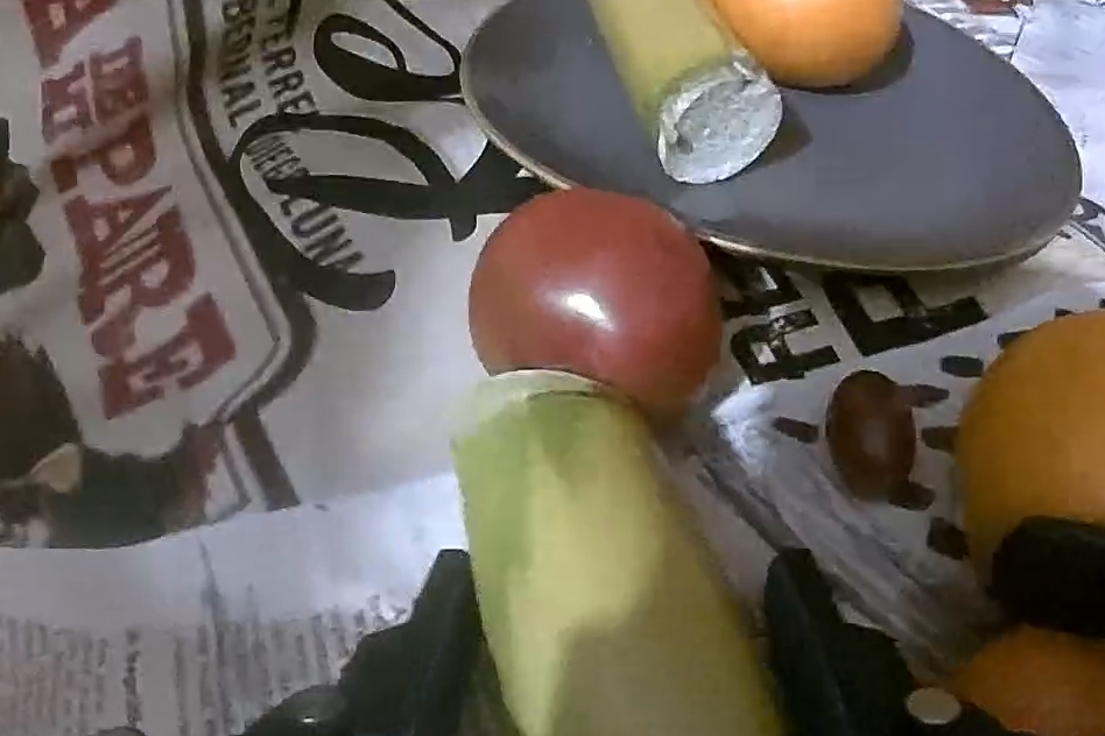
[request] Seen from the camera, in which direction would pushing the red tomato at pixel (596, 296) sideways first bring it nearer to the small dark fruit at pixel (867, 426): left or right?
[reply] Right
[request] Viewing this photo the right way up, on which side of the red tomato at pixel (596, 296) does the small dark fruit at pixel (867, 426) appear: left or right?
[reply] Right
